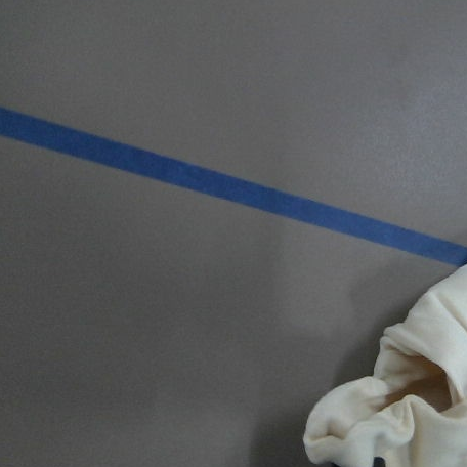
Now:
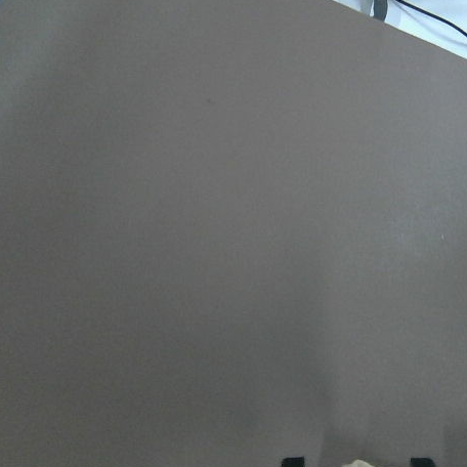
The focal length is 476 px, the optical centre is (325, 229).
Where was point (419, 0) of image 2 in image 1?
out of view
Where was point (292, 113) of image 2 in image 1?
out of view
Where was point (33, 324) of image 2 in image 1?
out of view
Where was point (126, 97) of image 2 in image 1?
out of view
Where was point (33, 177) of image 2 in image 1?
out of view
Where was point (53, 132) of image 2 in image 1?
out of view
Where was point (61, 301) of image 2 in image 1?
out of view
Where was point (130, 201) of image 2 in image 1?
out of view
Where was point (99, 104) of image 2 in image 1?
out of view
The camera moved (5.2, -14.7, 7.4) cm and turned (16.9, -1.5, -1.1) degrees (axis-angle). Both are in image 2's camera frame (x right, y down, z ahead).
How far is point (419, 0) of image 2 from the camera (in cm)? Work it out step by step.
Same point in image 1: out of view, so can't triangulate
Depth: about 52.6 cm
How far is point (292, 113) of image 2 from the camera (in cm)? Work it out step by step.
Same point in image 1: out of view, so can't triangulate
Depth: about 26.6 cm
